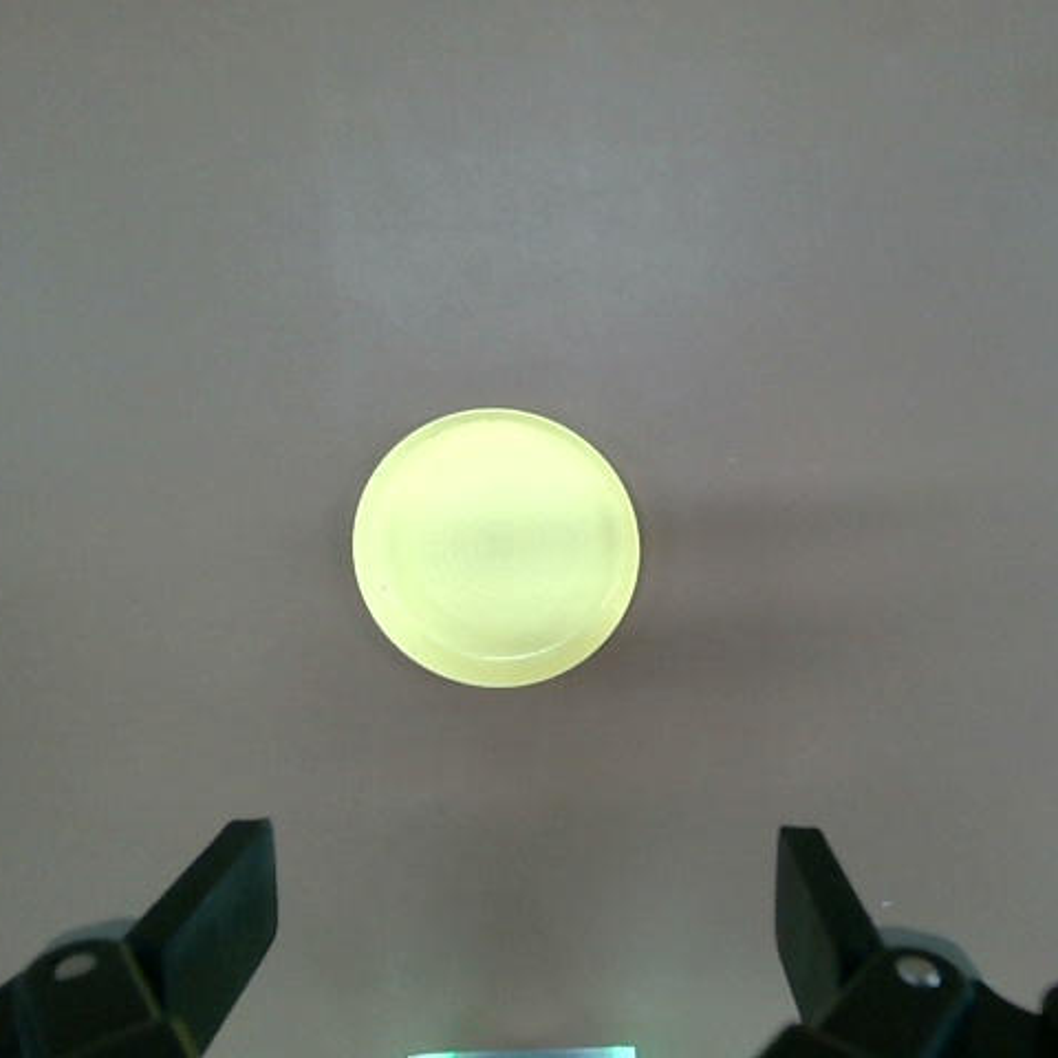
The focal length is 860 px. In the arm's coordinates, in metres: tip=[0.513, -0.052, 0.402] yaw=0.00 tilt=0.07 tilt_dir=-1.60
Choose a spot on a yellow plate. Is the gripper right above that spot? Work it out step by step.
Yellow plate: pixel (499, 549)
Where the gripper would land: (568, 511)
Error right in the image ≈ -0.046 m
Error up in the image ≈ -0.025 m
Image right, in the arm's axes = (cos(yaw), sin(yaw)) = (cos(0.00), sin(0.00)) = (1.000, 0.000)
Image up, in the arm's axes = (-sin(yaw), cos(yaw)) = (0.000, 1.000)
Move = error right · image right + error up · image up = -0.046 · (1.000, 0.000) + (-0.025) · (0.000, 1.000) = (-0.046, -0.025) m
Goal = tip + move = (0.513, -0.052) + (-0.046, -0.025) = (0.467, -0.077) m
Length of the move = √((-0.046)² + (-0.025)²) = 0.052 m
Lined up (within 0.02 m)? 0.052 ≥ 0.02, so no
